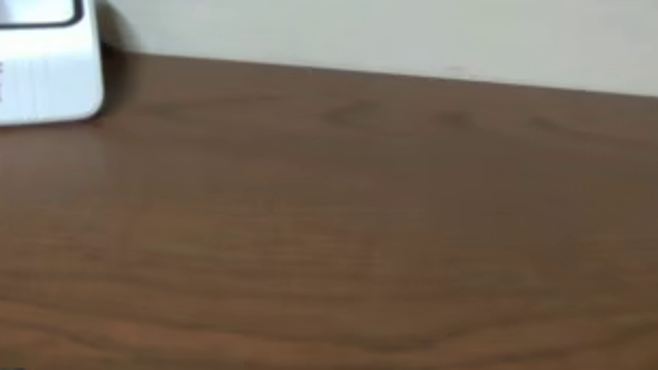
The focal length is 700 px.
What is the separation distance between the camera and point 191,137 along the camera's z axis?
1.604ft

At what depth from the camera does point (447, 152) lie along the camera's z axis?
492 mm

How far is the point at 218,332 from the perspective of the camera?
0.332 meters

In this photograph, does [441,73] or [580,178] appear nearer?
[580,178]

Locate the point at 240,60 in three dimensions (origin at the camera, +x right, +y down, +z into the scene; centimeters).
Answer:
(-7.5, -10.8, 60.5)

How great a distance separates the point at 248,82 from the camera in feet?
1.870

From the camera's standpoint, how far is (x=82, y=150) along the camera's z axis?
0.467 m

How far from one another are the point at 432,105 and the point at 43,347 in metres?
0.346

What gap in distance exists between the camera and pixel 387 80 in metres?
0.592

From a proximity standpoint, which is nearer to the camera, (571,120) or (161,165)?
(161,165)

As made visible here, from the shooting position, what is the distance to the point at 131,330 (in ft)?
1.084

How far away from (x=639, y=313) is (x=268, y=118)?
28.8 cm

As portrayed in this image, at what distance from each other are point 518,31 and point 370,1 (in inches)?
5.00

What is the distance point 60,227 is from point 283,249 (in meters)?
0.123

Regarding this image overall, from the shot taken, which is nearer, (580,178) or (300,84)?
(580,178)

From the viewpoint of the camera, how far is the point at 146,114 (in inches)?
20.18

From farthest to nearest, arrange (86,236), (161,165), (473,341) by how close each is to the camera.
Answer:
(161,165), (86,236), (473,341)

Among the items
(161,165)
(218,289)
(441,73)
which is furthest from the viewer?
(441,73)

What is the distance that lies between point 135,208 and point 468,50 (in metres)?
0.317

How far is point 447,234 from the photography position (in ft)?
1.340

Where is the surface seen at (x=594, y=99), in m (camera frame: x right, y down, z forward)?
(0.231, -0.074, 0.586)

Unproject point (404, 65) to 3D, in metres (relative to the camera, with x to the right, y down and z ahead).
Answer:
(0.067, -0.104, 0.597)

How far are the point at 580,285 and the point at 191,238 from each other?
0.216 meters
